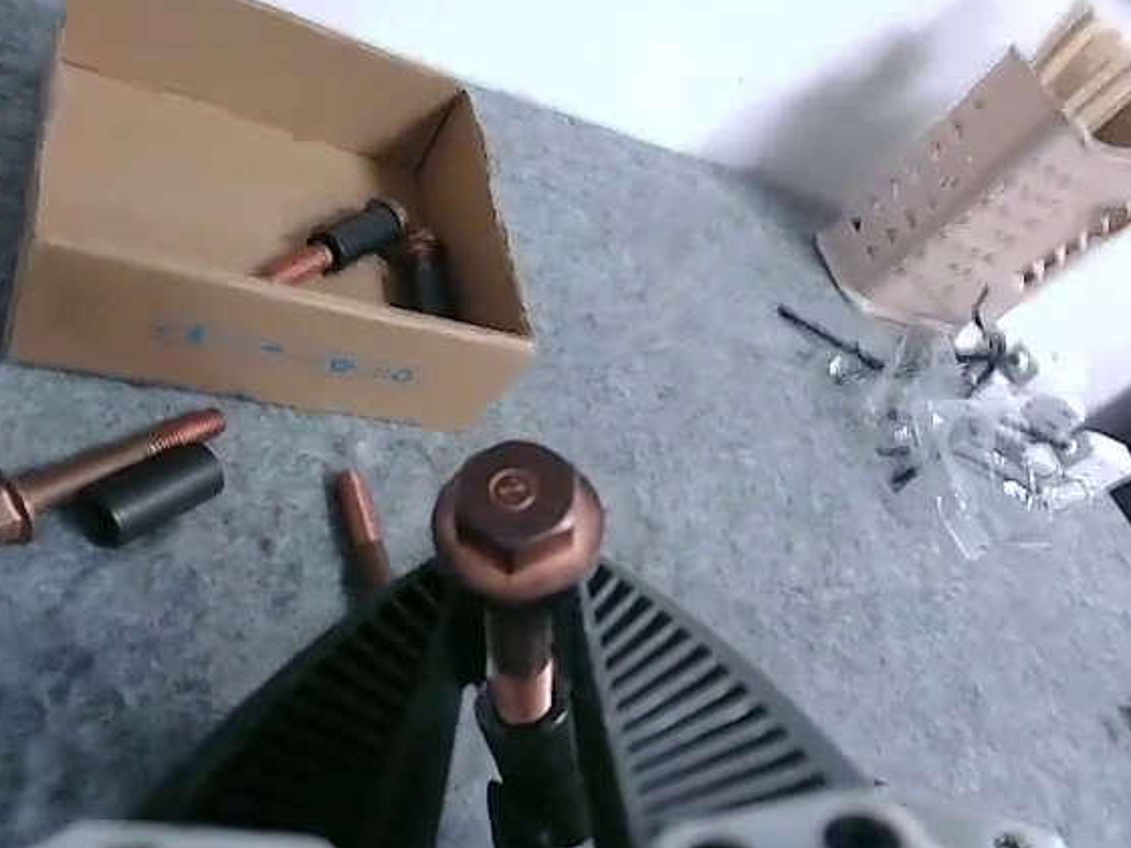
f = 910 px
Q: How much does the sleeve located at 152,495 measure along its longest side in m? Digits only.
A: 0.035
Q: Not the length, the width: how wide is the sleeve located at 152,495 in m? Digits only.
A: 0.018
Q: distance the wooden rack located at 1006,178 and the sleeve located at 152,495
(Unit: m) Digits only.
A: 0.472
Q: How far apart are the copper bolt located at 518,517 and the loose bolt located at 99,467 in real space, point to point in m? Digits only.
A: 0.181
